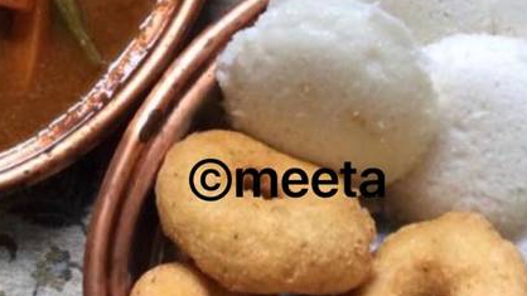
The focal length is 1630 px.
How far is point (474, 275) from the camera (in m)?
0.49
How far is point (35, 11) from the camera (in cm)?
58.9
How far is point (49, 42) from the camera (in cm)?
59.0
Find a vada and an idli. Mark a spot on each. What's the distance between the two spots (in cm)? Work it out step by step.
Vada: pixel (261, 223), depth ~ 49.5 cm
Idli: pixel (511, 142), depth ~ 51.5 cm
Offset in the image plane ~ 8.4 cm
Depth offset = 51.5 - 49.5 = 2.0 cm
Total distance = sqrt(offset in the image plane**2 + depth offset**2) = sqrt(8.4**2 + 2.0**2) = 8.6 cm
